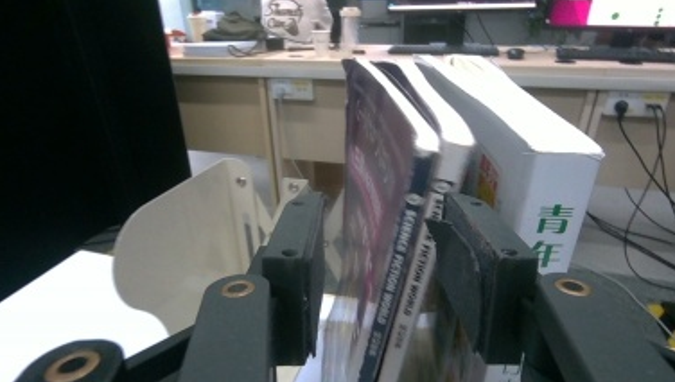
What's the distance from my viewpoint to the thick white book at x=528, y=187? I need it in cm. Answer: Roughly 9 cm from the viewpoint.
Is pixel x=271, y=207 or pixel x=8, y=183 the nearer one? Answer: Going with pixel x=8, y=183.
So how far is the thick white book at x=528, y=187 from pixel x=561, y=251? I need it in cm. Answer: About 2 cm, straight-line.
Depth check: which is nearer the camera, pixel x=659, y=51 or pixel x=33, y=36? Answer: Pixel x=33, y=36.
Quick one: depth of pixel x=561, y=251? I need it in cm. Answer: It's about 9 cm away.
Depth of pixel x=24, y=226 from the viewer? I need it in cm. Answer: Maybe 128 cm.
